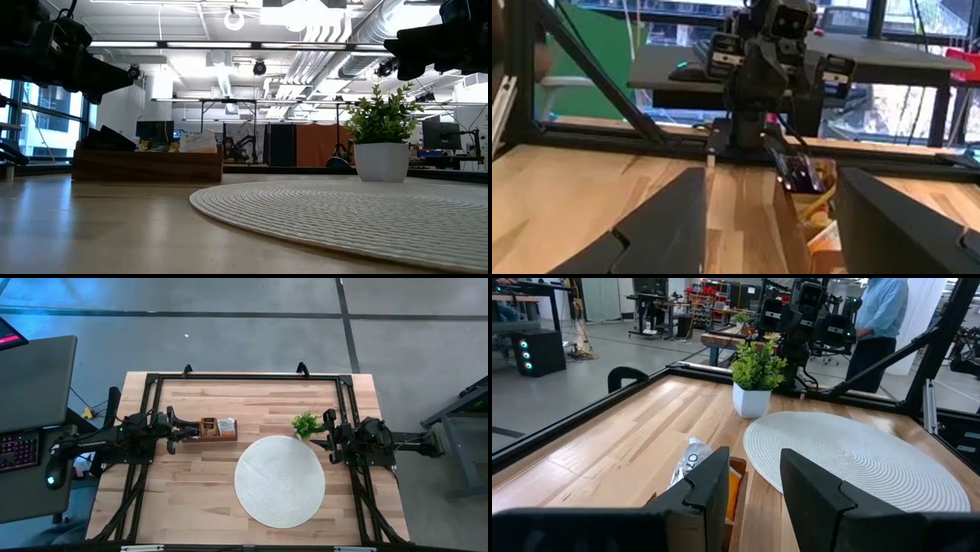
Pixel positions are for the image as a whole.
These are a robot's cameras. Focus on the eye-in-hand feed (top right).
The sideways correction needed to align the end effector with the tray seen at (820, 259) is 6.2 centimetres right.
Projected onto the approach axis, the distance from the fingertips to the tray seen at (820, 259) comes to 24.5 centimetres.
